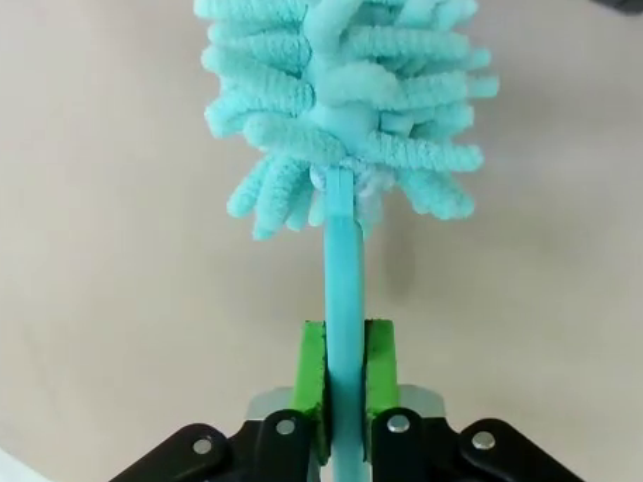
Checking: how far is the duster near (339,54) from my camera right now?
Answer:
Approx. 10.3 centimeters.
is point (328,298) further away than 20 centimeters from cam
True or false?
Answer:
False.
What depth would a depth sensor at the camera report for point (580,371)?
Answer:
Approx. 23.2 centimeters.
